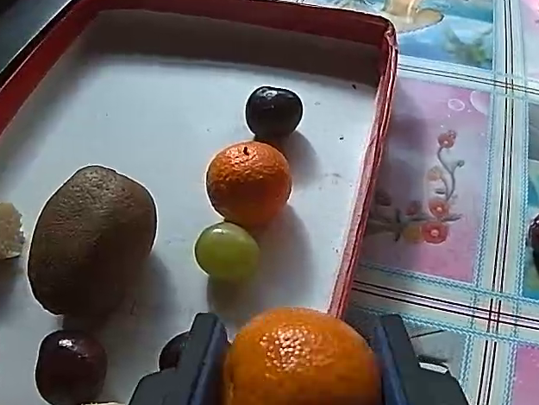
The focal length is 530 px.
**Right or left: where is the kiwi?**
Left

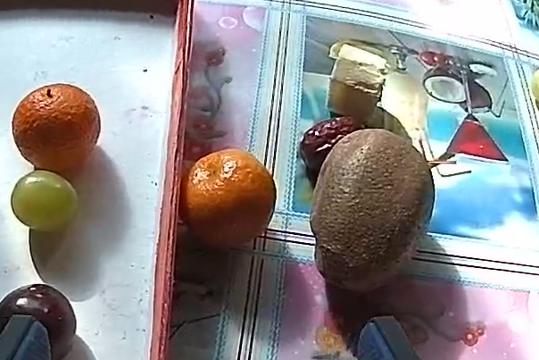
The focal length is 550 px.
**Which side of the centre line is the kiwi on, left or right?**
Right

